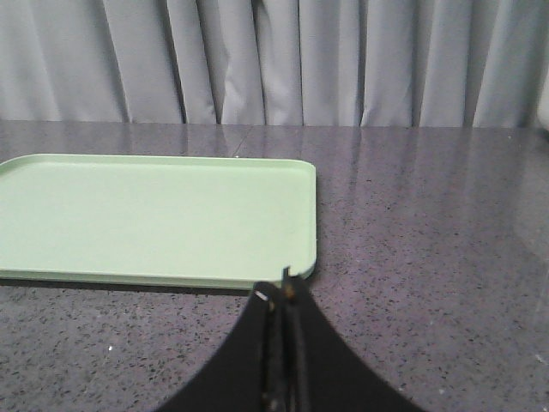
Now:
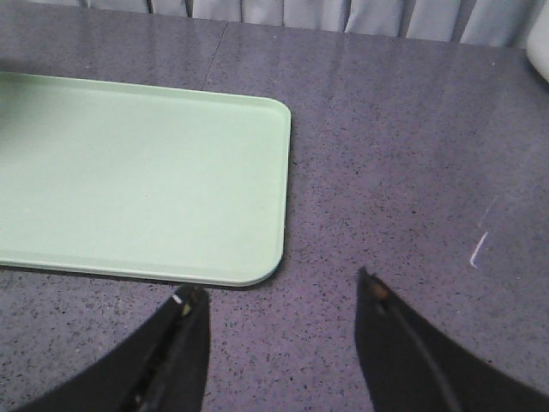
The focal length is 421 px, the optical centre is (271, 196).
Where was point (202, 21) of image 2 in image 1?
[230, 125]
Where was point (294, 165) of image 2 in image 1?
[322, 205]
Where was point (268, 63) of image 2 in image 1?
[291, 145]
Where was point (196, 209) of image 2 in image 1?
[222, 236]
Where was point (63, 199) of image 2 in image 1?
[89, 233]
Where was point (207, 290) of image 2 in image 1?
[234, 297]
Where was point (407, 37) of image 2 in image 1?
[421, 125]
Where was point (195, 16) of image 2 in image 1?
[223, 123]
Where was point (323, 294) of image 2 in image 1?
[367, 299]
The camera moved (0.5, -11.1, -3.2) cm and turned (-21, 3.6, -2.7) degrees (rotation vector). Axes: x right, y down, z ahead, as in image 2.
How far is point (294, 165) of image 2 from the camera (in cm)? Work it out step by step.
Match in image 1: (322, 205)
Lens distortion: small
With the camera's turn undone = (322, 205) rotated by (21, -3.6, 2.7) degrees = (301, 47)
Shift in y = 47 - 165 = -118 px
Pixels from centre = 47 - 196 = -149 px
Depth = (focal length * move down - pixels from centre * move ahead) / shift = (421 * (-11.1) - (-149) * (-3.2)) / (-118) = (-4673.1 - 476.8) / (-118) = -5149.9 / (-118) = 43.6 cm
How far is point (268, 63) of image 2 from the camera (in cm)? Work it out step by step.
Match in image 1: (291, 145)
Lens distortion: small
With the camera's turn undone = (291, 145) rotated by (21, -3.6, 2.7) degrees = (272, -26)
Shift in y = -26 - 63 = -89 px
Pixels from centre = -26 - 196 = -222 px
Depth = (focal length * move down - pixels from centre * move ahead) / shift = (421 * (-11.1) - (-222) * (-3.2)) / (-89) = (-4673.1 - 710.4) / (-89) = -5383.5 / (-89) = 60.5 cm
